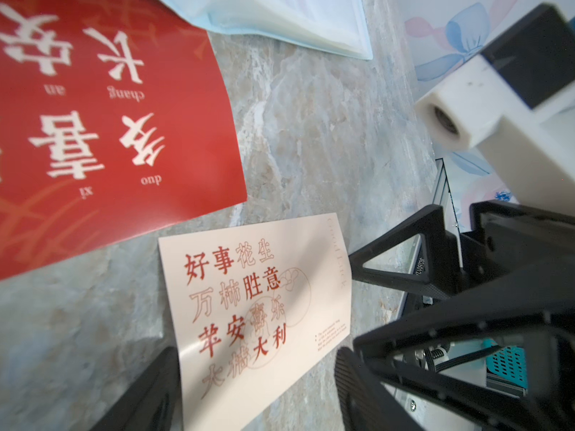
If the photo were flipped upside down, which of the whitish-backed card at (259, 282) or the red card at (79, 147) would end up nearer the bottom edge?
the red card

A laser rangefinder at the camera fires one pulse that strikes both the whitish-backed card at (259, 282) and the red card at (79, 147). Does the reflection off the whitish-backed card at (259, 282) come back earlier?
no

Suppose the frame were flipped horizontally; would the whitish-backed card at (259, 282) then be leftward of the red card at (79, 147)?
yes

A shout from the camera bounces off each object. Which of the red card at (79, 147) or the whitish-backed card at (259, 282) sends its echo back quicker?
the red card

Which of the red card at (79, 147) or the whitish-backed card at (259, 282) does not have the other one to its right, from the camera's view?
the whitish-backed card

